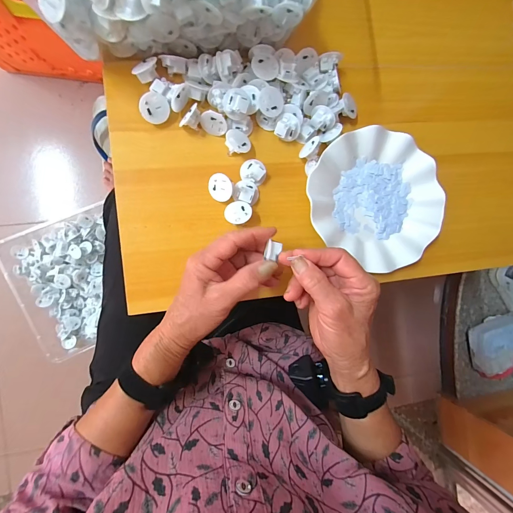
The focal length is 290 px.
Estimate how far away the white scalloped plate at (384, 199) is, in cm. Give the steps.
Endpoints: (376, 124), (376, 274)
Actual size ≈ 19.8 cm
Apparent size = 274 - 124 = 150 px
Depth = focal length · actual size / apparent size = 290 · 19.8 / 150 = 38.3 cm
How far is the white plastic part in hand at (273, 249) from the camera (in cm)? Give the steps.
Endpoints: (276, 241), (269, 260)
Actual size ≈ 2.1 cm
Apparent size = √((276 - 269)² + (260 - 241)²) = 20 px
Depth = focal length · actual size / apparent size = 290 · 2.1 / 20 = 30.4 cm
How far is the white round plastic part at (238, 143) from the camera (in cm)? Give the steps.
Endpoints: (225, 143), (251, 143)
Actual size ≈ 3.2 cm
Apparent size = 251 - 225 = 26 px
Depth = focal length · actual size / apparent size = 290 · 3.2 / 26 = 35.7 cm
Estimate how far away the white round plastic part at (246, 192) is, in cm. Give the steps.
Endpoints: (251, 180), (251, 206)
Actual size ≈ 3.2 cm
Apparent size = 206 - 180 = 26 px
Depth = focal length · actual size / apparent size = 290 · 3.2 / 26 = 35.7 cm
